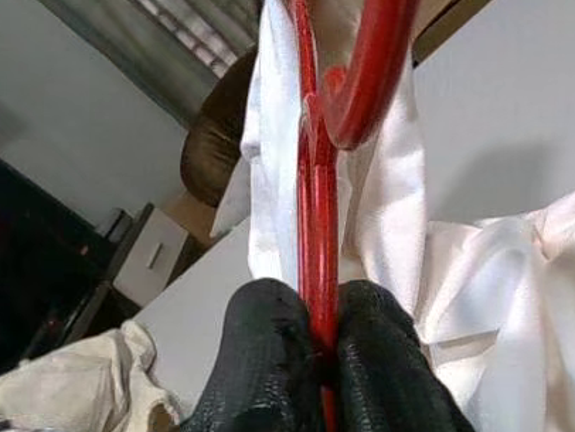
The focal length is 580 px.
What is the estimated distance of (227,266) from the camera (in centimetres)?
77.0

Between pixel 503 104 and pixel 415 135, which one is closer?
pixel 415 135

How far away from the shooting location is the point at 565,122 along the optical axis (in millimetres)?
380

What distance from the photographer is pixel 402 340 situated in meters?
0.077

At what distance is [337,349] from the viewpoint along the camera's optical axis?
8.0 centimetres

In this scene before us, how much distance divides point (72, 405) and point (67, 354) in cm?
8.9

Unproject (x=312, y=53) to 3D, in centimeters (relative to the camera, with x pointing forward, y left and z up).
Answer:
(13.1, -0.5, 3.6)

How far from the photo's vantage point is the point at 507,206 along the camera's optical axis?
1.212 feet

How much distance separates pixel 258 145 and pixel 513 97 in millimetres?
326

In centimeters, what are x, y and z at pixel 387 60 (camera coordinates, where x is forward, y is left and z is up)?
(6.2, -1.0, 1.6)

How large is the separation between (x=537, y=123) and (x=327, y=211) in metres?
0.359

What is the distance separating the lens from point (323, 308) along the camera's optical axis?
8.6 centimetres

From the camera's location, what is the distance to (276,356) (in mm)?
70

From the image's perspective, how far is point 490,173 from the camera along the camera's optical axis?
0.409 metres

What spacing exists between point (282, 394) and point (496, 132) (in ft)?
1.363

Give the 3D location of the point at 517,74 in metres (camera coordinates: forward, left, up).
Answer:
(0.474, -0.185, 0.113)

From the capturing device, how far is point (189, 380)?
0.622 meters

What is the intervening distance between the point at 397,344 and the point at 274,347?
16 millimetres
